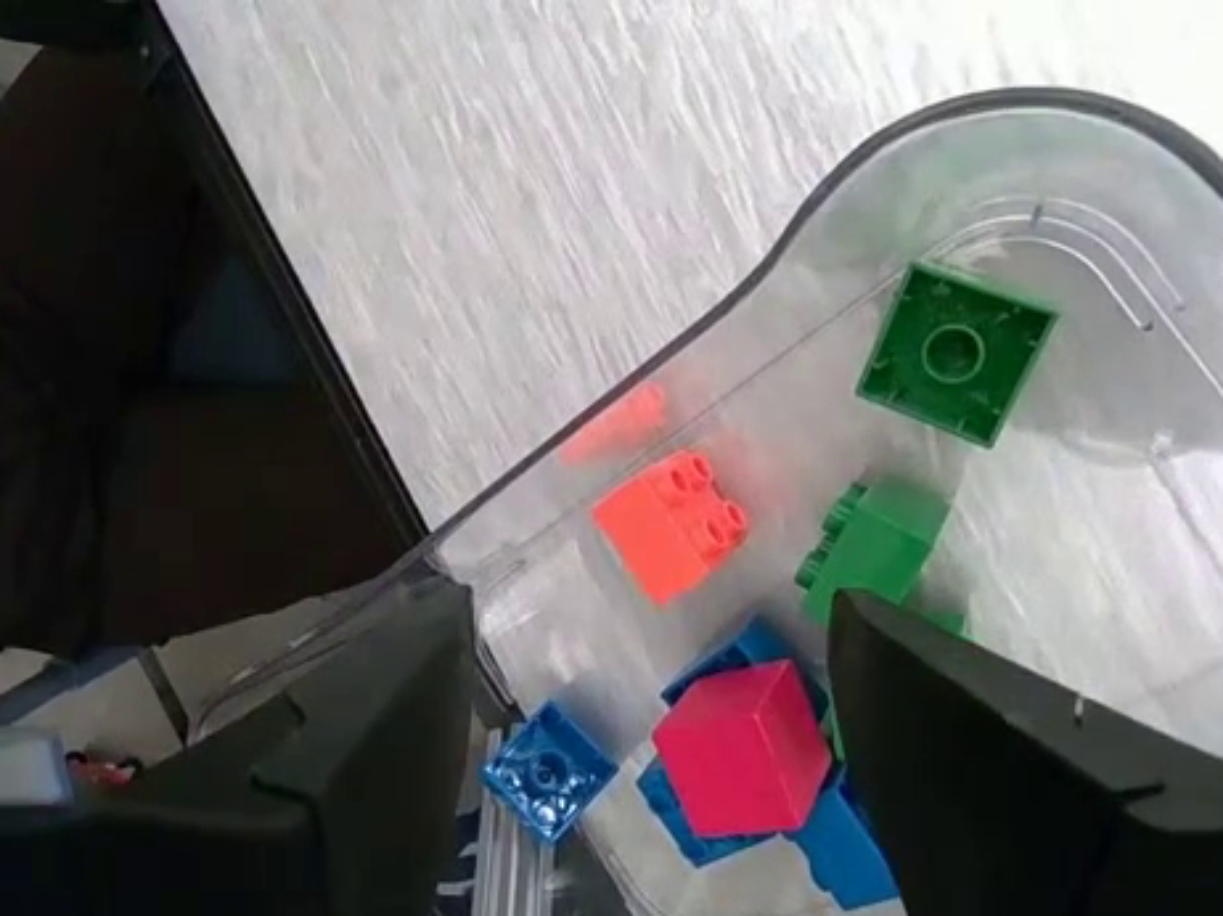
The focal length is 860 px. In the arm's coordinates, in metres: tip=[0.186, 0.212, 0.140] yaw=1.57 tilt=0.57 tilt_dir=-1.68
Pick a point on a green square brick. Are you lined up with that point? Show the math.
Green square brick: at (954, 345)
Spot straight below the gripper: (913, 416)
Gap right in the picture ~ 0.011 m
Gap up in the picture ~ 0.021 m
Picture right, in the arm's axes = (cos(yaw), sin(yaw)) = (cos(1.57), sin(1.57)) = (0.001, 1.000)
Picture up, in the arm's axes = (-sin(yaw), cos(yaw)) = (-1.000, 0.001)
Move = gap right * picture right + gap up * picture up = 0.011 * (0.001, 1.000) + 0.021 * (-1.000, 0.001) = (-0.021, 0.011) m
Goal = tip + move = (0.186, 0.212) + (-0.021, 0.011) = (0.165, 0.223) m
Length of the move = sqrt((-0.021)**2 + 0.011**2) = 0.024 m
Lined up (within 0.02 m)? 0.024 >= 0.02, so no
